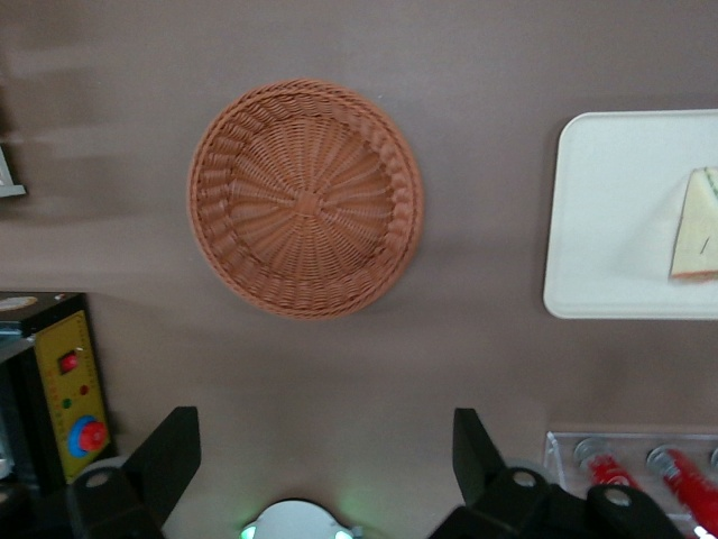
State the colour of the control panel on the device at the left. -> Yellow
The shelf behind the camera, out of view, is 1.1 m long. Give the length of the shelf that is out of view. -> 1.1 m
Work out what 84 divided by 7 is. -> 84 divided by 7 is 12.
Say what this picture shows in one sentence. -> It shows a robot gripper's view of a surface with a woven basket, a white tray with a wedge of food, a device with buttons and some red stick-like items.
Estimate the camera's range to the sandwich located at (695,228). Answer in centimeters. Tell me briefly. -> Roughly 55 cm from the viewpoint.
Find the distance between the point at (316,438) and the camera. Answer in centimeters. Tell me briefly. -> 69 cm, roughly.
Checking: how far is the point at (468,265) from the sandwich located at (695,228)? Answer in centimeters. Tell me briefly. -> roughly 29 cm
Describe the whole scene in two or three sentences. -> An empty round wicker basket sits on a plain grey-brown surface, with a white tray holding a pale wedge-shaped food item to its right. A black device with a yellow control panel is at the left, and a clear container of red stick-like items is at the lower right. The dark gripper fingers show along the bottom edge.
